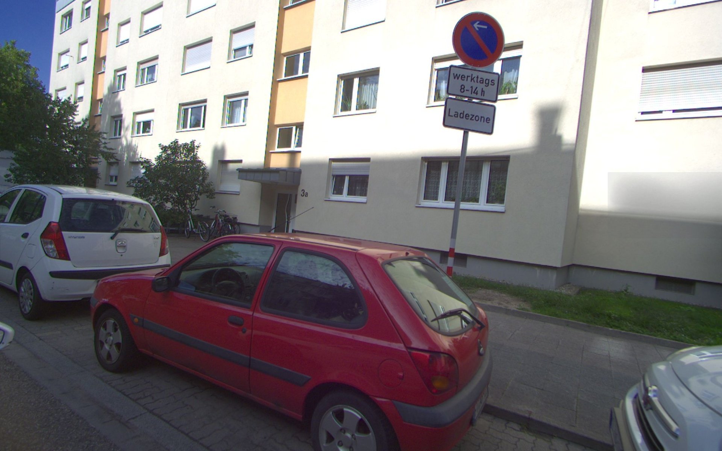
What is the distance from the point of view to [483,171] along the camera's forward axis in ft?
33.9

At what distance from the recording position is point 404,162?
11029 mm

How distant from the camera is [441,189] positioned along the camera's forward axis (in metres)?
10.6

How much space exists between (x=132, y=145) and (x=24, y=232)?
1990 centimetres

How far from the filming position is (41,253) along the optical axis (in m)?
4.13

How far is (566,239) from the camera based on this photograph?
28.2 feet

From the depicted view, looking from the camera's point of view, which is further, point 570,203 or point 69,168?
point 69,168

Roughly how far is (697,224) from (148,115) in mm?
24162

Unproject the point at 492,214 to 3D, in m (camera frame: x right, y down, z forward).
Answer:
(3.33, -0.52, 9.53)

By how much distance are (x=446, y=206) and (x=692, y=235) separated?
5.99 m

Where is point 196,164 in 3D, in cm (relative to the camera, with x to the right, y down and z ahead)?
(-654, -271, 1456)

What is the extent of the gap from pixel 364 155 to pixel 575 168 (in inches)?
234

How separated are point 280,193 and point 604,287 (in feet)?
38.0

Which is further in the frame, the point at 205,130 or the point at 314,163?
the point at 205,130

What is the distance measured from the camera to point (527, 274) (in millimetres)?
9129

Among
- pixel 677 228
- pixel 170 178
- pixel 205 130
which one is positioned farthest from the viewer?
pixel 205 130

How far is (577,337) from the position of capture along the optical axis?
5.64 m

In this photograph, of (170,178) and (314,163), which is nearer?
(314,163)

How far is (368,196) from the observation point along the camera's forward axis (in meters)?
11.7

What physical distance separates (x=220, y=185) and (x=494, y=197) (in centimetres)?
1193

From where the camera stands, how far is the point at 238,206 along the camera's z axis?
15.5m

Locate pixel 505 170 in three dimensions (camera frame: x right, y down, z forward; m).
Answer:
(3.85, -1.68, 9.99)

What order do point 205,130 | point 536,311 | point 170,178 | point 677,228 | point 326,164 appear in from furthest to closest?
point 205,130, point 170,178, point 326,164, point 677,228, point 536,311
